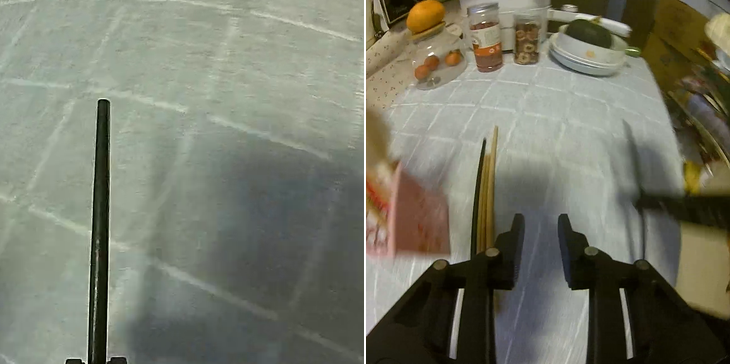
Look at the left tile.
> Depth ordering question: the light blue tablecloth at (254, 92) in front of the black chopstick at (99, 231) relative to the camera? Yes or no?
no
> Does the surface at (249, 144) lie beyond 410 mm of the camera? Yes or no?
no
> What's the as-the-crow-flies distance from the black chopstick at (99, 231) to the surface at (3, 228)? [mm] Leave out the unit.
87
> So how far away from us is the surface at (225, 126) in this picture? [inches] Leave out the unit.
7.0
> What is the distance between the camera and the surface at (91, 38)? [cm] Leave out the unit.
21.8
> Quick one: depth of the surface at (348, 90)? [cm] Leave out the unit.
17.1
